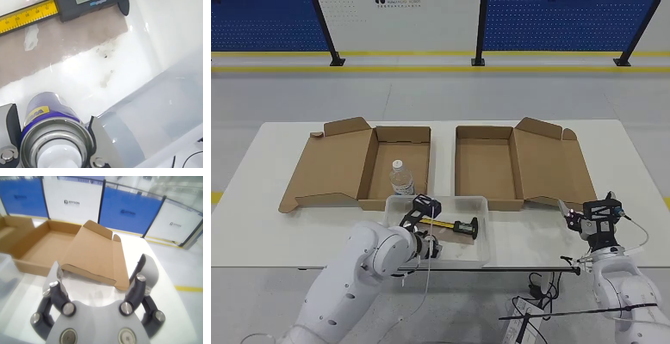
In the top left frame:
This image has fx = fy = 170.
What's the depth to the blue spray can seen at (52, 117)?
Estimated at 10.0 cm.
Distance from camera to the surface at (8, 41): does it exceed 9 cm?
yes
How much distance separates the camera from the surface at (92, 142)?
The camera is 10.5 cm from the surface at (92, 142).
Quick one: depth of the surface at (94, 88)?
20.2 cm or so.
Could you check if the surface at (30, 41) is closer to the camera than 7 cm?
no
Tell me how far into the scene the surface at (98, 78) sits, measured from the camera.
Maybe 20.4 cm.
